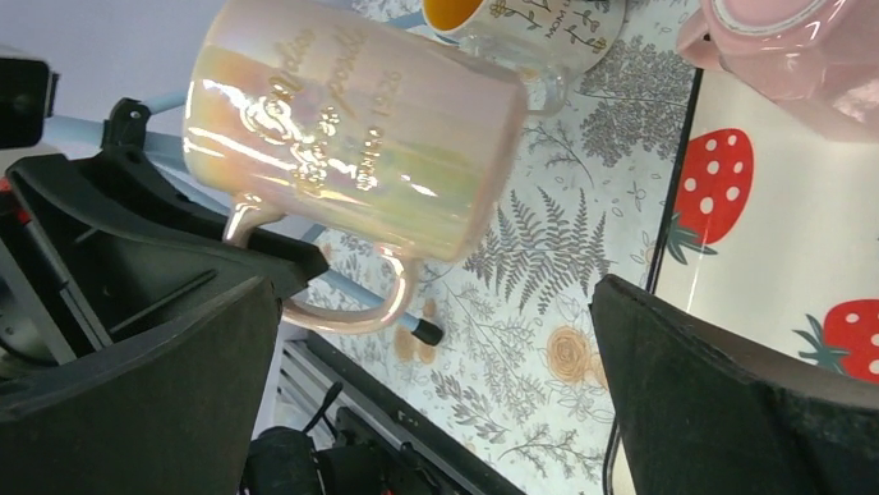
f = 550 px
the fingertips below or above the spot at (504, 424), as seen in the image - Above.
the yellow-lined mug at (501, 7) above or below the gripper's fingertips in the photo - Above.
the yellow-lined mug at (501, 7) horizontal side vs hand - Right.
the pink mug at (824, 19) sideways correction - Right: 13.1 centimetres.
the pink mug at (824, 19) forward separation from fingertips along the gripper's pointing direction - 8.7 centimetres.
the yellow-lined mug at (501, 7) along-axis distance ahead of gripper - 22.7 centimetres.
